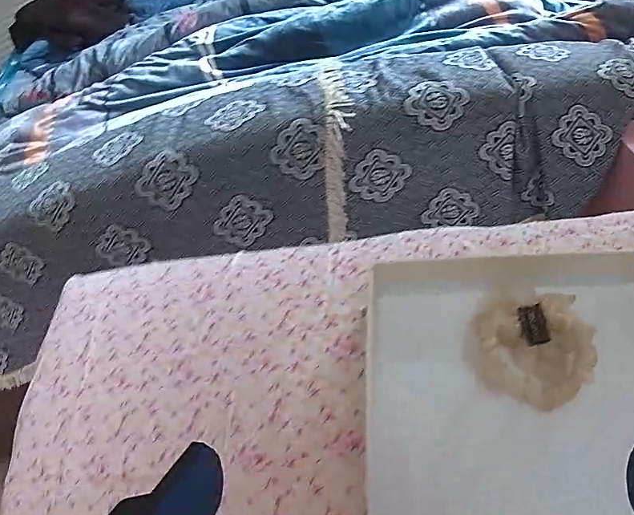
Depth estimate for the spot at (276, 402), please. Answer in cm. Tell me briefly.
The spot at (276, 402) sits 28.9 cm from the camera.
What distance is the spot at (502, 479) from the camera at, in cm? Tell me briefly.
The spot at (502, 479) sits 22.7 cm from the camera.
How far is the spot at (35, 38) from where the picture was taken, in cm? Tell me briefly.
The range from the camera to the spot at (35, 38) is 167.5 cm.
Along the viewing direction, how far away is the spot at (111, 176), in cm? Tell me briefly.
The depth of the spot at (111, 176) is 60.1 cm.
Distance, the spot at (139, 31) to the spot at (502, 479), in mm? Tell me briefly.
The spot at (139, 31) and the spot at (502, 479) sit about 1543 mm from each other.
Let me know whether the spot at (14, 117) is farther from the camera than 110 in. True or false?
false
